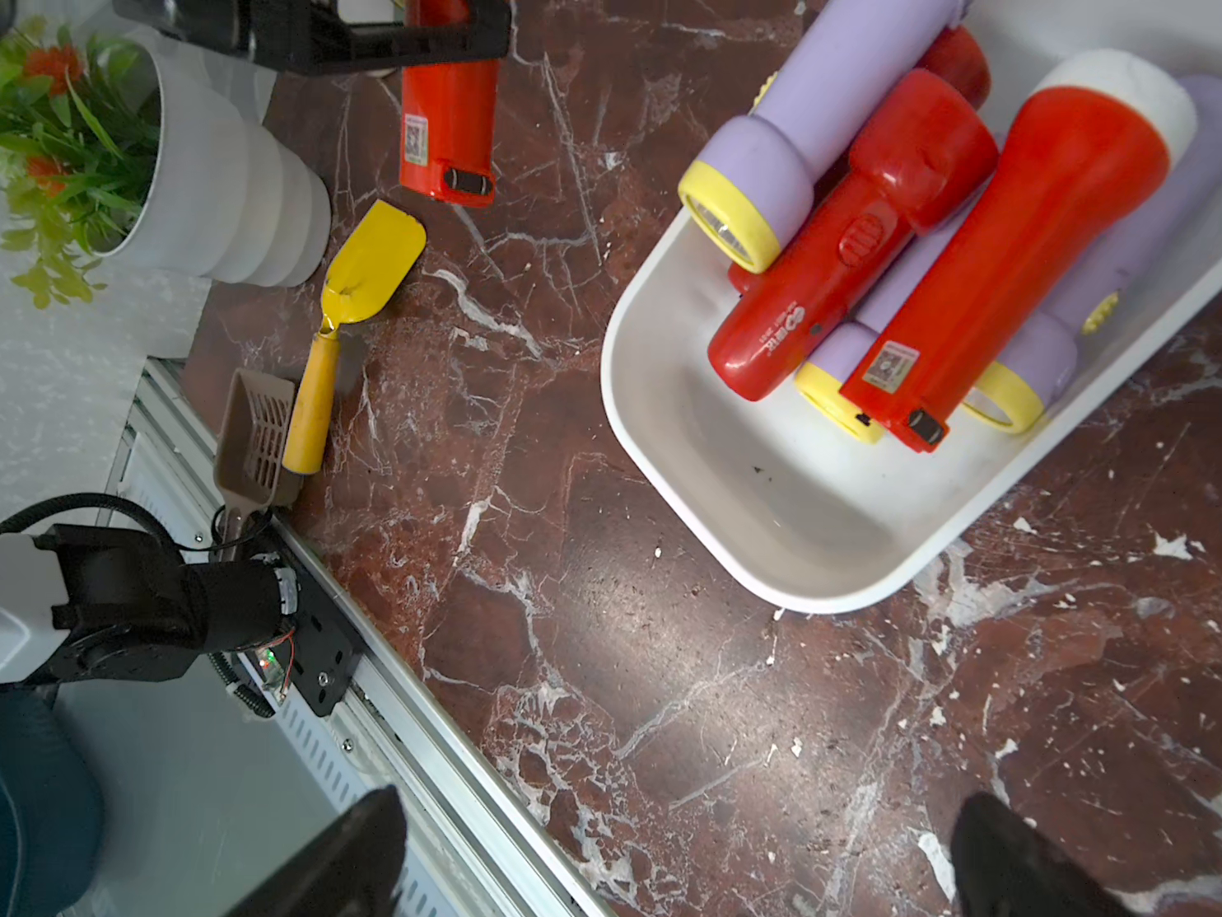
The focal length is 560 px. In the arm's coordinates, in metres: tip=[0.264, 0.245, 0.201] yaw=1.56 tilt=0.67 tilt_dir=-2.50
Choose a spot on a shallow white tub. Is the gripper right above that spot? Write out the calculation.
Shallow white tub: at (820, 516)
Where the gripper would land: (850, 630)
Gap right in the image ≈ -0.013 m
Gap up in the image ≈ 0.052 m
Image right, in the arm's axes = (cos(yaw), sin(yaw)) = (cos(1.56), sin(1.56)) = (0.011, 1.000)
Image up, in the arm's axes = (-sin(yaw), cos(yaw)) = (-1.000, 0.011)
Move = gap right * image right + gap up * image up = -0.013 * (0.011, 1.000) + 0.052 * (-1.000, 0.011) = (-0.052, -0.012) m
New position = tip + move = (0.264, 0.245) + (-0.052, -0.012) = (0.212, 0.233) m
Distance to move = sqrt((-0.052)^2 + (-0.012)^2) = 0.053 m
Lined up (within 0.02 m)? 0.053 >= 0.02, so no
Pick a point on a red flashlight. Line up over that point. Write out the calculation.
Red flashlight: at (1106, 121)
Where the gripper would land: (850, 630)
Gap right in the image ≈ 0.087 m
Gap up in the image ≈ 0.157 m
Image right, in the arm's axes = (cos(yaw), sin(yaw)) = (cos(1.56), sin(1.56)) = (0.011, 1.000)
Image up, in the arm's axes = (-sin(yaw), cos(yaw)) = (-1.000, 0.011)
Move = gap right * image right + gap up * image up = 0.087 * (0.011, 1.000) + 0.157 * (-1.000, 0.011) = (-0.156, 0.089) m
New position = tip + move = (0.264, 0.245) + (-0.156, 0.089) = (0.108, 0.334) m
Distance to move = sqrt((-0.156)^2 + 0.089^2) = 0.180 m
Lined up to begin with (within 0.02 m)? 0.180 >= 0.02, so no
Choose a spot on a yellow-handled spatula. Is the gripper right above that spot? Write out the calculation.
Yellow-handled spatula: at (381, 249)
Where the gripper would land: (850, 630)
Gap right in the image ≈ -0.313 m
Gap up in the image ≈ 0.230 m
Image right, in the arm's axes = (cos(yaw), sin(yaw)) = (cos(1.56), sin(1.56)) = (0.011, 1.000)
Image up, in the arm's axes = (-sin(yaw), cos(yaw)) = (-1.000, 0.011)
Move = gap right * image right + gap up * image up = -0.313 * (0.011, 1.000) + 0.230 * (-1.000, 0.011) = (-0.233, -0.310) m
New position = tip + move = (0.264, 0.245) + (-0.233, -0.310) = (0.031, -0.065) m
Distance to move = sqrt((-0.233)^2 + (-0.310)^2) = 0.388 m
Lined up (within 0.02 m)? 0.388 >= 0.02, so no
